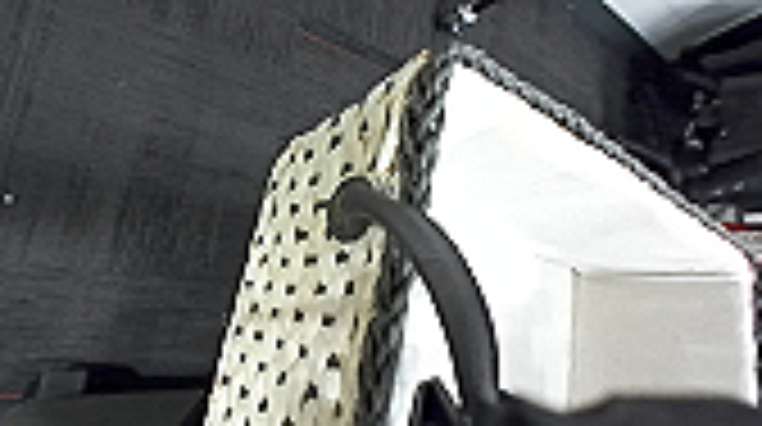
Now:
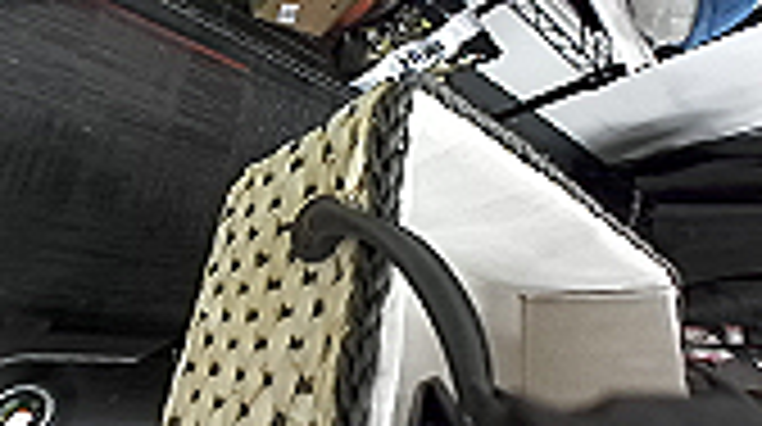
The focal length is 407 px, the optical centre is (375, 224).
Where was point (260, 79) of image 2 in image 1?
out of view
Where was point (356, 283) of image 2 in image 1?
moved
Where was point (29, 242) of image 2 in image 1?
[113, 128]
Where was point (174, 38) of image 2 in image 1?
out of view
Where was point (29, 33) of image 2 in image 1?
out of view
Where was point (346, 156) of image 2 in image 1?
moved
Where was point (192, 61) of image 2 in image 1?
out of view
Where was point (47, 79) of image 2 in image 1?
out of view
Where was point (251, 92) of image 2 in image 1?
out of view
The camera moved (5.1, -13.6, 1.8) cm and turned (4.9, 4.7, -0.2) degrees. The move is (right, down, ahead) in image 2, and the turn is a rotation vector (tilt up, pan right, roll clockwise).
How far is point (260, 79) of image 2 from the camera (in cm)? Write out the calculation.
Same point in image 1: out of view, so can't triangulate
Depth ≈ 95.5 cm
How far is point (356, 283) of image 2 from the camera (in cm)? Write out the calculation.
Same point in image 1: it moved, so can't triangulate
Depth ≈ 15.5 cm
